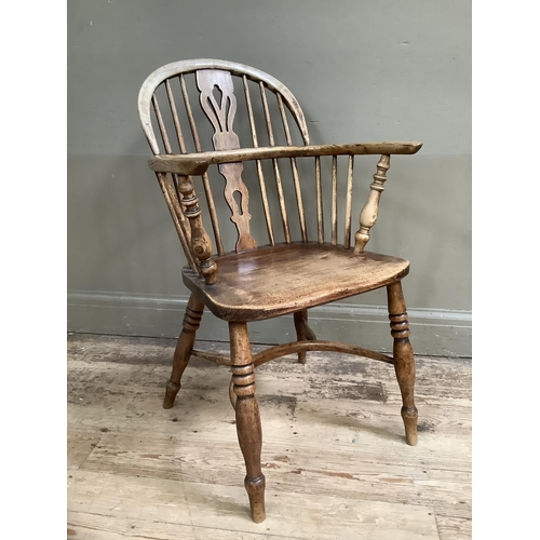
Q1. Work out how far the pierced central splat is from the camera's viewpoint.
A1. 5.6 feet

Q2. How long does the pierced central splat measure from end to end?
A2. 1.4 feet

